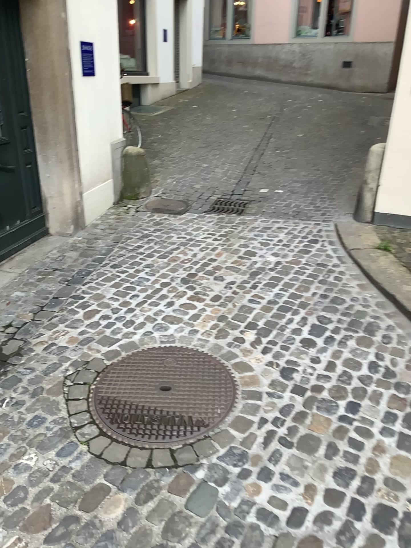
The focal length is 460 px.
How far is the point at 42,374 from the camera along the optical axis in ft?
7.63

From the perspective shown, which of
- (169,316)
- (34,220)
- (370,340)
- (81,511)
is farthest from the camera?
(34,220)

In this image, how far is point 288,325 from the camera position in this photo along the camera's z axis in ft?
9.08

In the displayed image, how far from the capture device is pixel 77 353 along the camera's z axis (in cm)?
251

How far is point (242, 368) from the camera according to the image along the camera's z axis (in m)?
2.41

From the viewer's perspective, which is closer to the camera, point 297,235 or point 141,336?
point 141,336

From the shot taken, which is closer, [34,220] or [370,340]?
[370,340]

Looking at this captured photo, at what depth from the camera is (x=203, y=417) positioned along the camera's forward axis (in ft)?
6.82

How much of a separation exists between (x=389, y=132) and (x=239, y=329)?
238cm

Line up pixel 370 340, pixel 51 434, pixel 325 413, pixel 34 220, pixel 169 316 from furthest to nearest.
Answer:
pixel 34 220 > pixel 169 316 > pixel 370 340 > pixel 325 413 > pixel 51 434

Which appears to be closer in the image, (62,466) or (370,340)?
(62,466)

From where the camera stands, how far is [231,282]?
10.7 feet

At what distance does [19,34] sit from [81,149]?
1031 millimetres

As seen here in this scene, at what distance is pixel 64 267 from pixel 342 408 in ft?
7.65

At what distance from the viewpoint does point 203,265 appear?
11.6 feet

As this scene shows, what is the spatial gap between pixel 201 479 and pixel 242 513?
207 mm

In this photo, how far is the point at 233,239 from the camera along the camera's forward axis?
4.03 metres

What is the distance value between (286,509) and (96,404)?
976 mm

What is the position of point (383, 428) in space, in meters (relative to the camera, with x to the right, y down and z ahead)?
(0.79, 0.71, 2.02)

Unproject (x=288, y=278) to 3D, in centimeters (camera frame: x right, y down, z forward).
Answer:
(62, 8, 333)

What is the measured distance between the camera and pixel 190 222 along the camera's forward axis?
4492 millimetres

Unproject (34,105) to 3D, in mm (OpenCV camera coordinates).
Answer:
(-1370, -1311, 3658)

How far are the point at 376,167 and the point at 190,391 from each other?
285 cm
